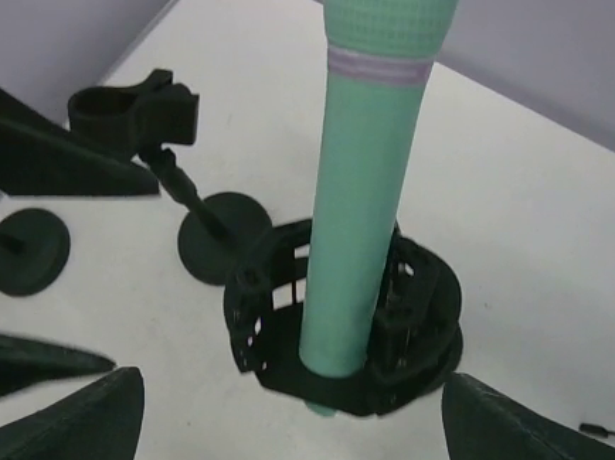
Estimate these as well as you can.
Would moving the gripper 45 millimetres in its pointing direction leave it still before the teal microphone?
yes
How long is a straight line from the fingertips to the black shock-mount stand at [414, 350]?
approximately 100 millimetres
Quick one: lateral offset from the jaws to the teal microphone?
28 millimetres right
